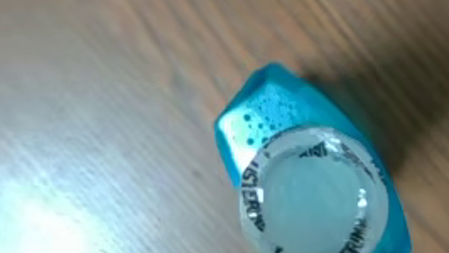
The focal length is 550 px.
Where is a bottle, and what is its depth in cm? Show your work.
Position in the image: (323, 221)
Edge pixels: (242, 224), (371, 143)
Span in pixels = sqrt((371 - 242)^2 + (224 - 143)^2) = 152 px
Real span ≈ 3.0 cm
Distance = focal length * real span / span in pixels = 550 * 3.0 / 152 = 10.9 cm
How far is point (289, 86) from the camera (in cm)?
15.2
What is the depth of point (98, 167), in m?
0.291
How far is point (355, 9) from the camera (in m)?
0.274
